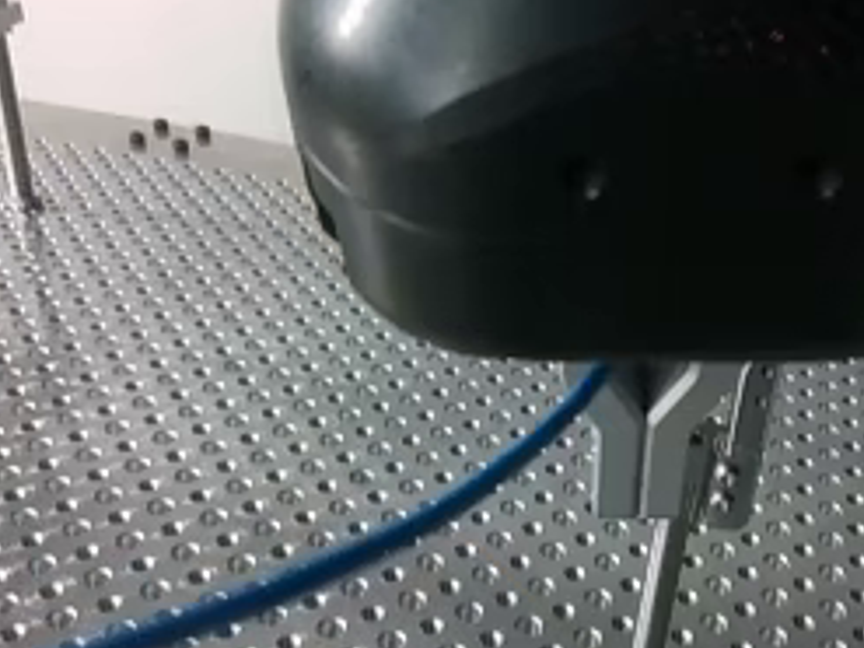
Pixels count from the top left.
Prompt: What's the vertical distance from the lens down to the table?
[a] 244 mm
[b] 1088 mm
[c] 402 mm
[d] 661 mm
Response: a

